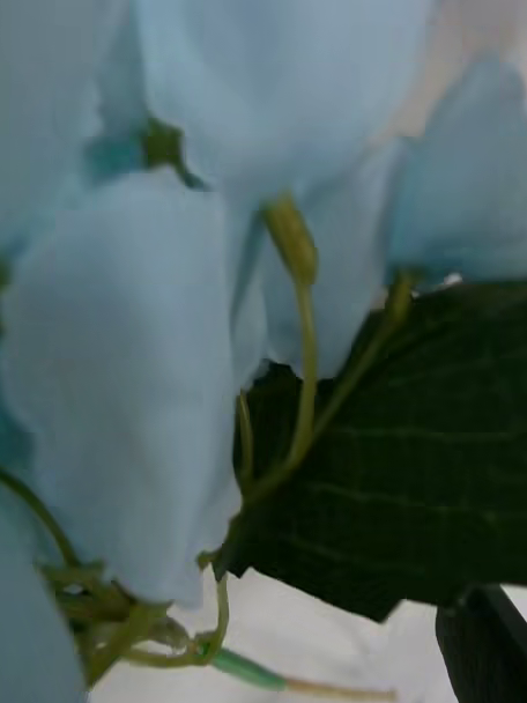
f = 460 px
What distance is the surface at x=214, y=659 from the camera at? Reply in plain English.
Answer:
Depth: 15.7 cm.
please estimate depth for the surface at x=283, y=692
Reply in plain English.
Answer:
About 19.3 cm.
Which would the camera see as farther away: the surface at x=380, y=696 or the surface at x=279, y=606? Reply in plain English.
Answer:
That's the surface at x=380, y=696.
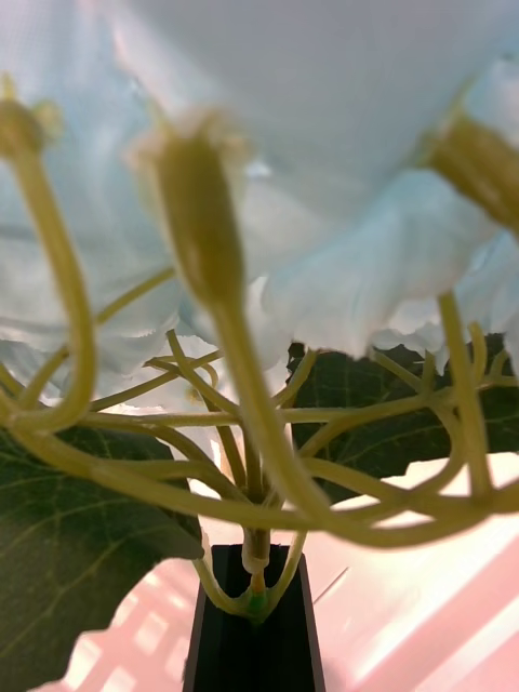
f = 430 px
What distance is the surface at x=317, y=616 from the camera at? Reply in plain English.
Answer:
Depth: 26.5 cm.
please estimate depth for the surface at x=394, y=689
Reply in plain English.
Answer:
About 26.7 cm.
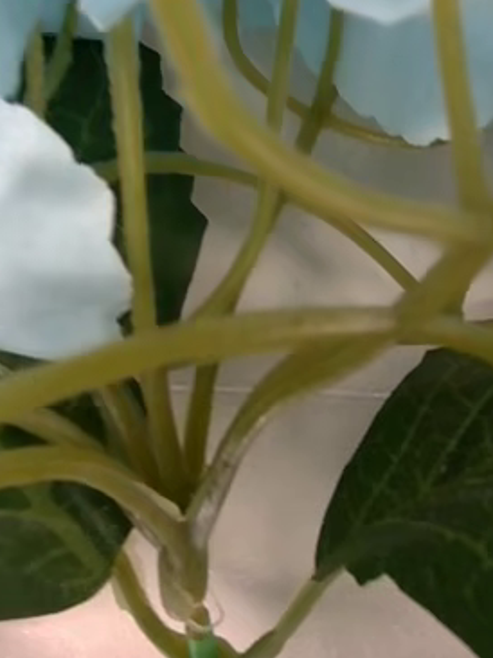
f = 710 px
What distance is the surface at x=353, y=301 from the camera at? Reply in plain English.
Answer:
Depth: 10.1 cm.
please estimate depth for the surface at x=292, y=646
Reply in plain English.
Answer:
About 12.1 cm.
